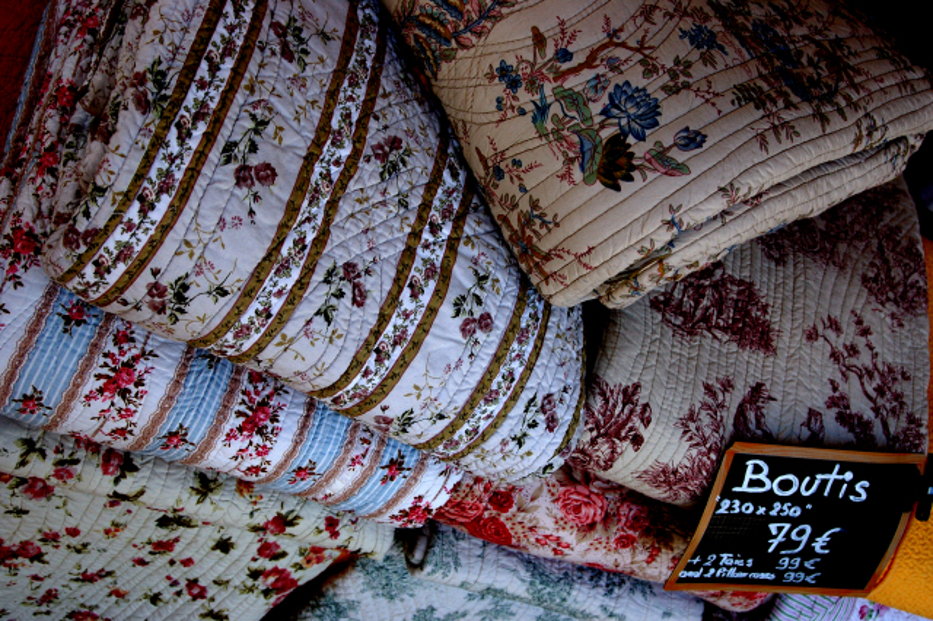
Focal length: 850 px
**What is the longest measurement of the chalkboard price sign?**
about 9.1 inches

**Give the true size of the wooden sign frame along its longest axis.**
about 9.4 inches

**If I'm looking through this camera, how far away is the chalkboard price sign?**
about 28.8 inches

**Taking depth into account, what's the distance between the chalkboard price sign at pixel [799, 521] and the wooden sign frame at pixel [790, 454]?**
about 2.8 inches

